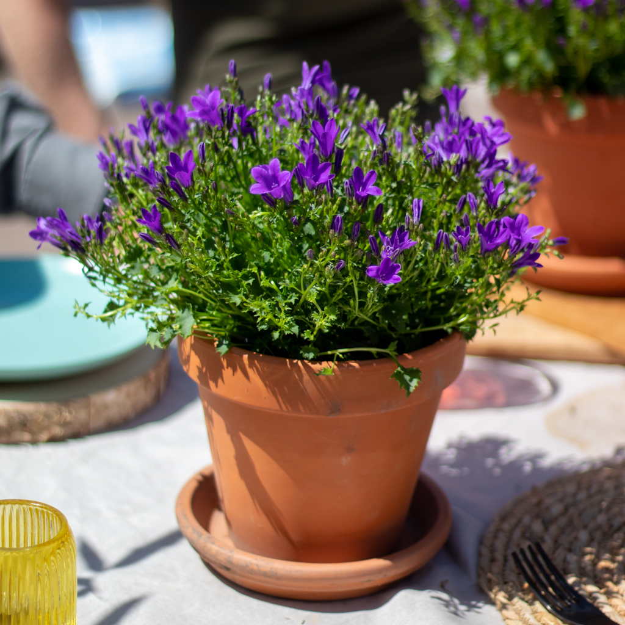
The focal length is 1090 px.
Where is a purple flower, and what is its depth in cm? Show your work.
Location: (57, 232)
Edge pixels: (36, 224), (83, 243)
Apparent size = √((83 − 36)² + (243 − 224)²) = 51 px
True size ≈ 2.4 cm
Distance from the camera = focal length × true size ÷ apparent size = 1090 × 2.4 ÷ 51 = 51.3 cm
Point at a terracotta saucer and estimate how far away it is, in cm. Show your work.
Location: (305, 574)
Edge pixels: (190, 544), (436, 551)
Apparent size = √((436 − 190)² + (551 − 544)²) = 246 px
True size ≈ 12.3 cm
Distance from the camera = focal length × true size ÷ apparent size = 1090 × 12.3 ÷ 246 = 54.5 cm
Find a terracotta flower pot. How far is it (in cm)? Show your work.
Location: (315, 445)
Edge pixels: (210, 448), (425, 443)
Apparent size = √((425 − 210)² + (448 − 443)²) = 215 px
True size ≈ 10.6 cm
Distance from the camera = focal length × true size ÷ apparent size = 1090 × 10.6 ÷ 215 = 53.7 cm
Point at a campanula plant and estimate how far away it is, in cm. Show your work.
Location: (305, 223)
Edge pixels: (43, 219), (556, 242)
Apparent size = √((556 − 43)² + (242 − 219)²) = 514 px
True size ≈ 24.5 cm
Distance from the camera = focal length × true size ÷ apparent size = 1090 × 24.5 ÷ 514 = 52.0 cm
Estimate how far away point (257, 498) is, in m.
0.552
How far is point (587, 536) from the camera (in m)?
0.586
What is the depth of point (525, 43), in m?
0.780
